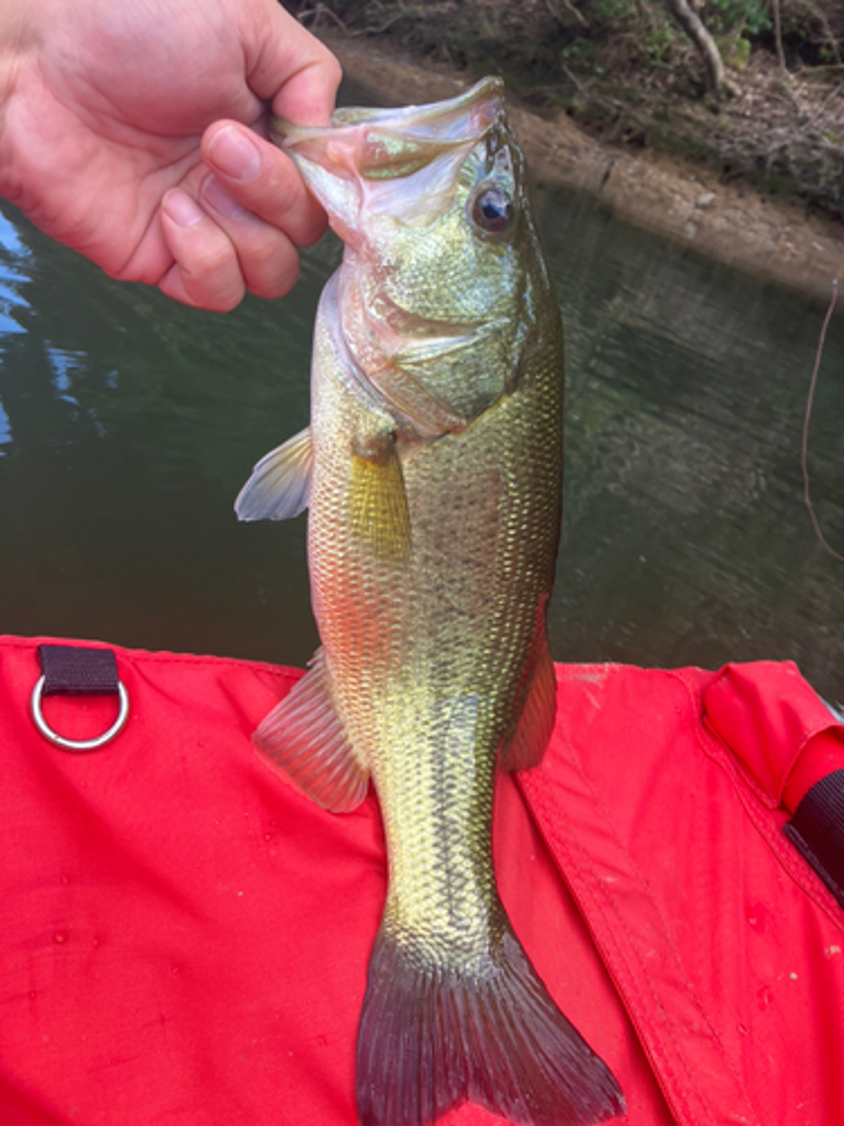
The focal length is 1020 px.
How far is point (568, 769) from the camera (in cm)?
43.1
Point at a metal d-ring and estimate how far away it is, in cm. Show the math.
Pixel: (77, 742)
Endpoints: (32, 717), (122, 724)
Size in the image = sqrt((122 - 32)**2 + (724 - 717)**2) = 90 px
True size ~ 3.0 cm
Distance = focal length * true size / size in the image = 1020 * 3.0 / 90 = 34.0 cm
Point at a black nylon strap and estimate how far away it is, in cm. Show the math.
Pixel: (77, 669)
Endpoints: (41, 665), (115, 676)
Size in the image = sqrt((115 - 41)**2 + (676 - 665)**2) = 75 px
True size ~ 2.6 cm
Distance = focal length * true size / size in the image = 1020 * 2.6 / 75 = 35.4 cm
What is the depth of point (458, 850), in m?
0.364
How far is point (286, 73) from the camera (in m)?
0.370
